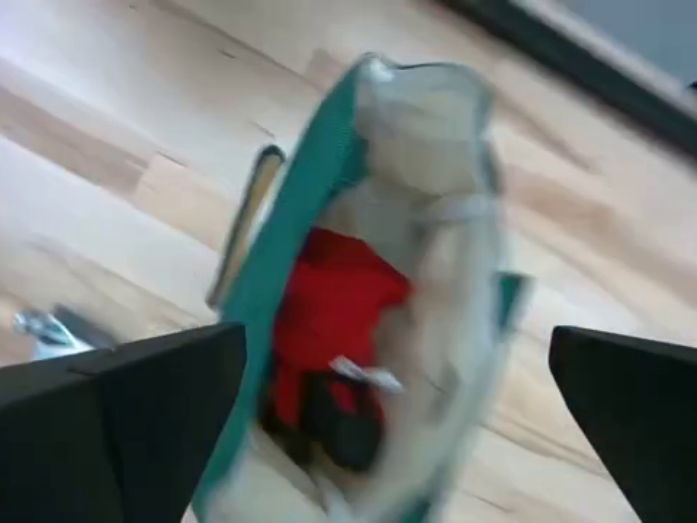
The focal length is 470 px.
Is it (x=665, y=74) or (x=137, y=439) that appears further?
(x=665, y=74)

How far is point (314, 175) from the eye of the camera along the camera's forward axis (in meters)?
0.18

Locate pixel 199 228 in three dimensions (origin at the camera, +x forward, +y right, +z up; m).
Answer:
(0.313, -0.098, 0.021)

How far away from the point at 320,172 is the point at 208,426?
11.0 cm

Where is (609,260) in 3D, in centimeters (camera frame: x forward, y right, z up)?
(34.2, 19.2, 0.1)

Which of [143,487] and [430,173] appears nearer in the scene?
[143,487]

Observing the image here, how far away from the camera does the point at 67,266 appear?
30.4cm

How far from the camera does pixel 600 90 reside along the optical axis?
1.093 ft

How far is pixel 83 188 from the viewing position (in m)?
0.31

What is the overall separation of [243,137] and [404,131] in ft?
0.54

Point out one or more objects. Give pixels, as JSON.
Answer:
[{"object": "red-and-black glove", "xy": [330, 342]}]

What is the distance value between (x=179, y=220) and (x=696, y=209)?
14.85 inches

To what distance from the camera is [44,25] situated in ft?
1.01

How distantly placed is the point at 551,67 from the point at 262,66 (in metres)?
0.20

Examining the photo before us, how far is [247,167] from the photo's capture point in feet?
1.04

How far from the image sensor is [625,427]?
0.08m

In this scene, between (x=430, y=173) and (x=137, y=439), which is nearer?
(x=137, y=439)

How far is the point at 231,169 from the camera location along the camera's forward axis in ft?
1.04
